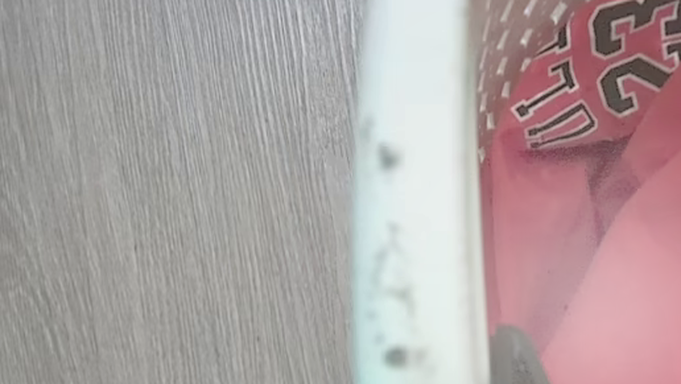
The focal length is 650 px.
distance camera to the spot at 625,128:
17.1 centimeters
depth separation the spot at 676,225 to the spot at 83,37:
29.0 centimeters
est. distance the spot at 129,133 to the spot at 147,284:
8.8 centimeters
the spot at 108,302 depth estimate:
39.6 centimeters
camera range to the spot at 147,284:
39.4 centimeters
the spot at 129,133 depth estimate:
41.1 centimeters
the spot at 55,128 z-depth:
42.0 centimeters
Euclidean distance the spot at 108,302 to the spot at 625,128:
31.8 centimeters
